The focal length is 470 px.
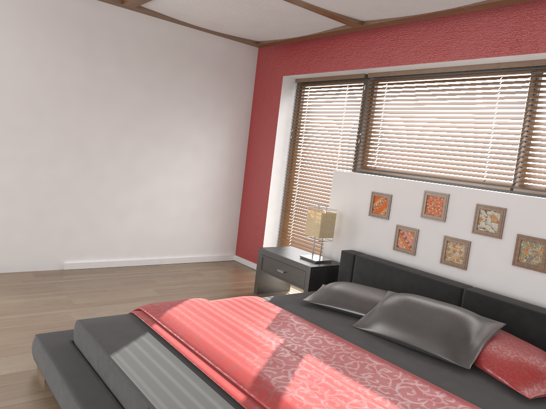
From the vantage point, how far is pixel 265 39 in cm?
462

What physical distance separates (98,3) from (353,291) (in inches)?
131

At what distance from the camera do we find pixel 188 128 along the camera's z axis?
16.1 ft

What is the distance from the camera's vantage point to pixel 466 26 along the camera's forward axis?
3370 mm

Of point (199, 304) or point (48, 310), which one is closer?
point (199, 304)

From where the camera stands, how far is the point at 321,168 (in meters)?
4.74

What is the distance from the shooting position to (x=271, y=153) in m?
5.07

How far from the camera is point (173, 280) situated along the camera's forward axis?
4.41 metres

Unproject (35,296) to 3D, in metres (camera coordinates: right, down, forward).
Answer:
(-1.79, 0.70, 3.57)

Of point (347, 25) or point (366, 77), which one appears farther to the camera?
point (366, 77)

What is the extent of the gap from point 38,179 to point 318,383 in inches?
128

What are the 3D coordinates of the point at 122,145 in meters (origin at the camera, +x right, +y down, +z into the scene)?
(-1.44, -0.56, 4.52)

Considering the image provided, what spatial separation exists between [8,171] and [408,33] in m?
3.47

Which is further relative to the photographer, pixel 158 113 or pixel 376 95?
pixel 158 113

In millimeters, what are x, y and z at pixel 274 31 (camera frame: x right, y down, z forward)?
(16, -1505, 4100)

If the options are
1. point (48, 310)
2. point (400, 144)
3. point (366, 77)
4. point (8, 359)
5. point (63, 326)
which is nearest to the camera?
point (8, 359)

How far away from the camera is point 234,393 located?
72.6 inches

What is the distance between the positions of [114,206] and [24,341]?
6.32 ft

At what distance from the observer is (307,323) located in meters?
2.68

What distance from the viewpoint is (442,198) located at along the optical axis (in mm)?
3367

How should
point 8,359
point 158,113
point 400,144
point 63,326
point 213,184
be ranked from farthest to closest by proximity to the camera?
point 213,184
point 158,113
point 400,144
point 63,326
point 8,359

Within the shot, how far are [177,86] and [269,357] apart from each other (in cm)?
338

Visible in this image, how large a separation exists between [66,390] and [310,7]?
2.88 metres
